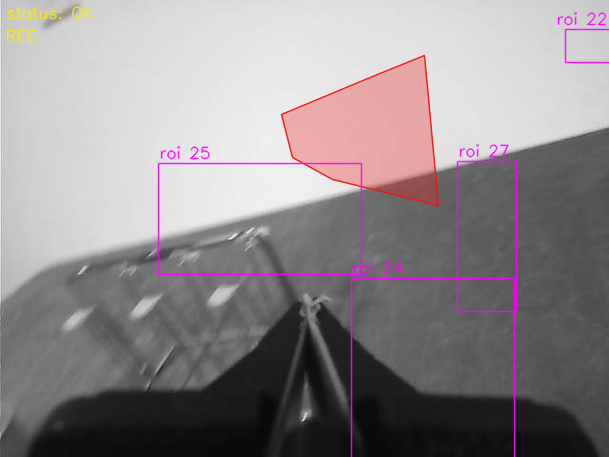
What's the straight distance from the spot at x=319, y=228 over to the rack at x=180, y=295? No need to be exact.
about 0.25 m
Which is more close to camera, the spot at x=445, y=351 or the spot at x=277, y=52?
the spot at x=445, y=351
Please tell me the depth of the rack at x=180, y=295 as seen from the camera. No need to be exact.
about 0.69 m
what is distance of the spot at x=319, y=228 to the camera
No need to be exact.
about 0.72 m
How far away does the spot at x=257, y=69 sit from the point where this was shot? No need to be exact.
about 0.73 m
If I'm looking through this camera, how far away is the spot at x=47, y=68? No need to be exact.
about 0.77 m
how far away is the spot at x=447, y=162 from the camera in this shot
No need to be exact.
about 0.76 m
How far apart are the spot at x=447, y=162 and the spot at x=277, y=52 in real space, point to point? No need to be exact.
about 0.35 m
